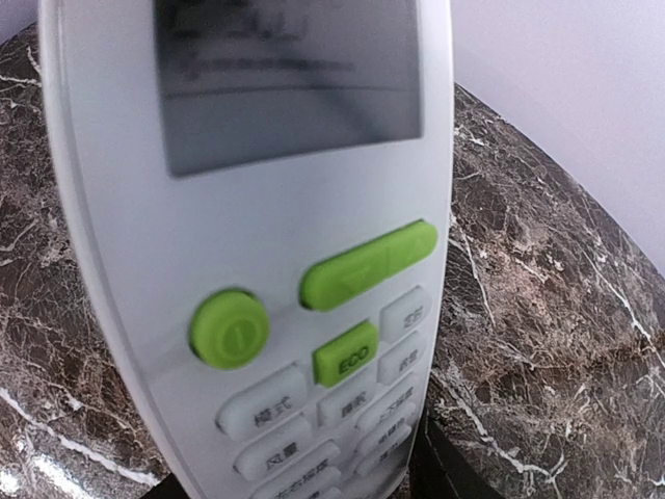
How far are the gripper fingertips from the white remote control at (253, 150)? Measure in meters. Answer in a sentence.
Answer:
The gap from the gripper tips to the white remote control at (253, 150) is around 0.082 m.
